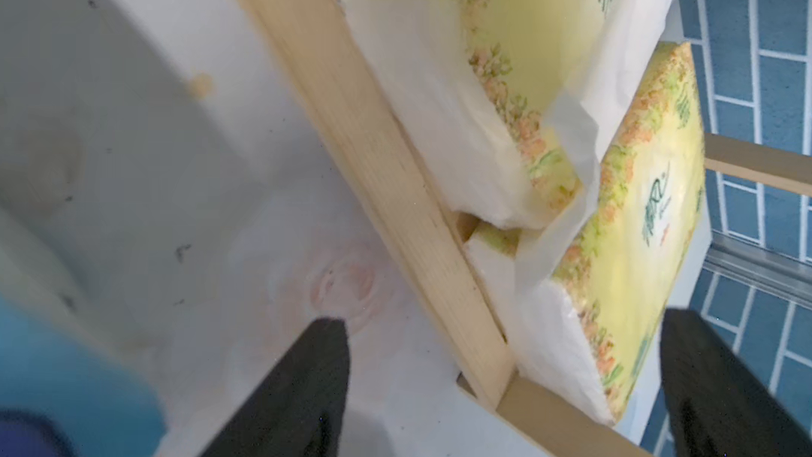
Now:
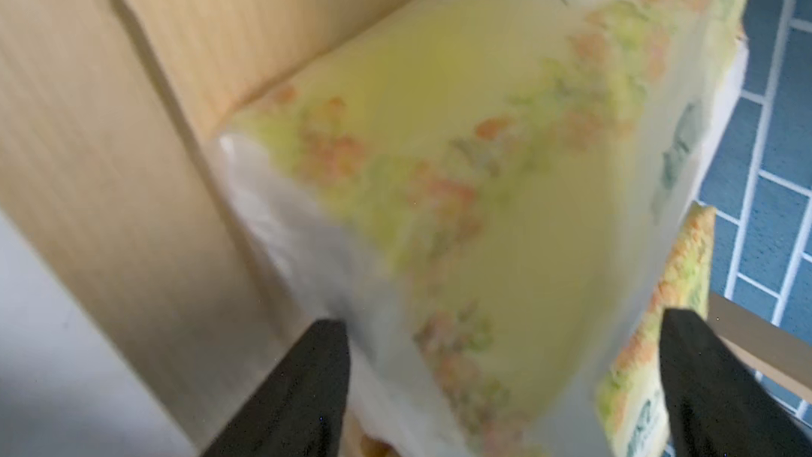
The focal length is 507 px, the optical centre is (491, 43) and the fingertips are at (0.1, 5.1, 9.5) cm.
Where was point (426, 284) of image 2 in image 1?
[469, 23]
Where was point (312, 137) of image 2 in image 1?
out of view
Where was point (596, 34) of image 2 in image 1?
out of view
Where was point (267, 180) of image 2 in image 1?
[377, 1]
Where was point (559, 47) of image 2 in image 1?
out of view
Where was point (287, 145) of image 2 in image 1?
out of view
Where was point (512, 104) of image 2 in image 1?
out of view
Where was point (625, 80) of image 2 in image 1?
out of view
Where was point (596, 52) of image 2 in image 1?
out of view
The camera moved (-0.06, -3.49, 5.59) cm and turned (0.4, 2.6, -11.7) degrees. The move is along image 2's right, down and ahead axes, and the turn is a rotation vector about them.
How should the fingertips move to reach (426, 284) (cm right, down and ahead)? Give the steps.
Match in image 1: (469, 23)
Lens distortion: small
Corrected for the turn = (469, 23) rotated by (-0.4, -2.6, 11.7) degrees = (450, 20)
Disparity in y = 20 - 284 = -264 px
Pixels from centre = 20 - 43 = -23 px
Depth = (focal length * move down - pixels from centre * move ahead) / disparity = (507 * (-3.49) - (-23) * 5.59) / (-264) = (-1769.43 - (-128.57)) / (-264) = -1640.86 / (-264) = 6.2 cm
Right of the camera ~ -0.8 cm
Down from the camera ~ 2.7 cm
From the fingertips = (right, down, depth) - fingertips = (-0.8, 2.7, 6.2) - (0.1, 5.1, 9.5) = (-0.9, -2.4, -3.3) cm
Between the fingers? no
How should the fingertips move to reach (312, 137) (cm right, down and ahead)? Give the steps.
Match in image 1: out of view, so can't triangulate
Depth ~ 7.6 cm
Right of the camera = (x - centre x) * depth / focal length = (312 - 491) * 7.6 / 507 = -2.7 cm
Down from the camera = (y - centre y) * depth / focal length = (137 - 43) * 7.6 / 507 = 1.4 cm
From the fingertips = (right, down, depth) - fingertips = (-2.7, 1.4, 7.6) - (0.1, 5.1, 9.5) = (-2.8, -3.7, -1.9) cm
Between the fingers? no
